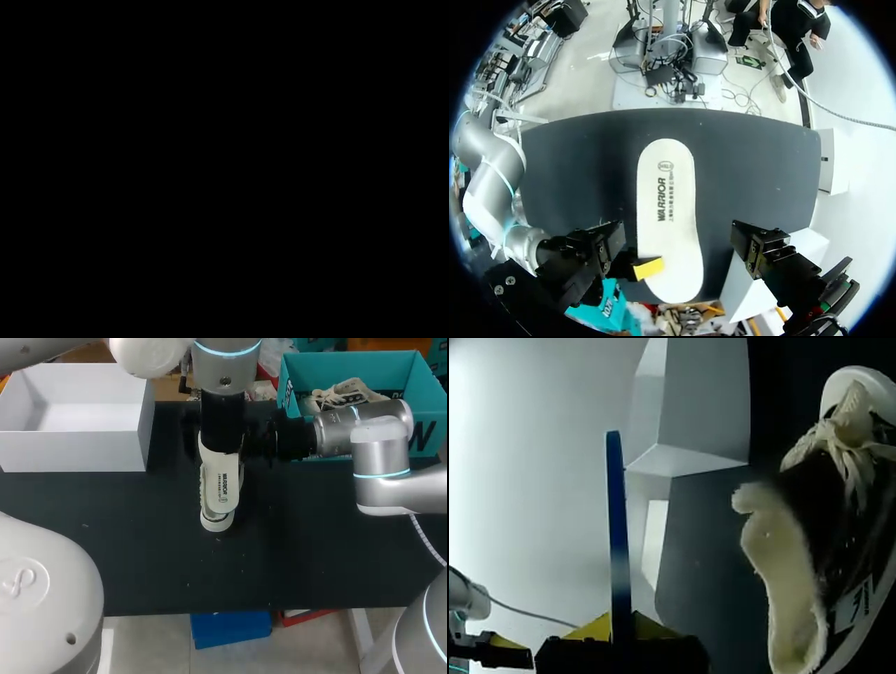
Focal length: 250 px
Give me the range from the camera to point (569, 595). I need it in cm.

151 centimetres

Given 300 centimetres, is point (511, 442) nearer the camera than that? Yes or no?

yes

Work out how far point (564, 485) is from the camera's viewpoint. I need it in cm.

147 centimetres

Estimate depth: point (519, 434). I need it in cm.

136 centimetres

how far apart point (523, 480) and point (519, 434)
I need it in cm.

31 centimetres

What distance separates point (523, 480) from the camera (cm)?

138 centimetres

